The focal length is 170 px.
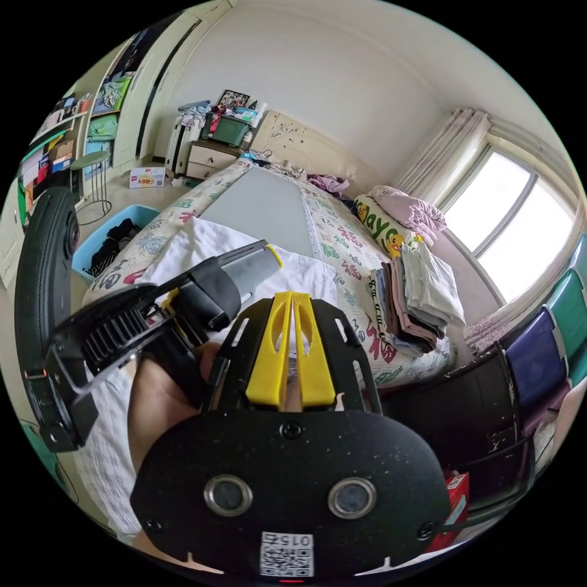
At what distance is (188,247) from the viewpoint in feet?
1.651

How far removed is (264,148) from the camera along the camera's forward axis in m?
2.091

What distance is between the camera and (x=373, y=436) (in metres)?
0.042

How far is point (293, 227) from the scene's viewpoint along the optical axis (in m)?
1.001

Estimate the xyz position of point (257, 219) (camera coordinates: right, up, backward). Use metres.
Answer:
(-0.207, 0.432, -0.867)

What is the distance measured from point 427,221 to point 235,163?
2.224m

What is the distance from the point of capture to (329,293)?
69.4 cm

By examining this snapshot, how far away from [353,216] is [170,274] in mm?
2362

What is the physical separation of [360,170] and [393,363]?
3229mm

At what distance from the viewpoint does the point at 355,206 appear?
2.323 meters

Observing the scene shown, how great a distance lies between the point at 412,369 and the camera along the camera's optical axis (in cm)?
87.8

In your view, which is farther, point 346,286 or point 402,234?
point 402,234

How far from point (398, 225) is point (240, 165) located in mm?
1861

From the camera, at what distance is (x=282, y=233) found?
883 mm

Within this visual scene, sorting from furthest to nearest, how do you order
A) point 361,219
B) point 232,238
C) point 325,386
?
1. point 361,219
2. point 232,238
3. point 325,386

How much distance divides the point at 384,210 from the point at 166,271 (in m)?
2.279

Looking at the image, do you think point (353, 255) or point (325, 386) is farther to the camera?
point (353, 255)

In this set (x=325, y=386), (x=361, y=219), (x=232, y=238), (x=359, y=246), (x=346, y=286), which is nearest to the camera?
(x=325, y=386)

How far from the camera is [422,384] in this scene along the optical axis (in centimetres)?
105.6

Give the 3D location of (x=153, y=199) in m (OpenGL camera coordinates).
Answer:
(-1.712, 1.196, -1.452)

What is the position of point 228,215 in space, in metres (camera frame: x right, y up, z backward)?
(-0.335, 0.414, -0.764)

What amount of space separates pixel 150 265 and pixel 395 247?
6.536ft

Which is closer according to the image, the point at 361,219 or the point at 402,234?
the point at 402,234
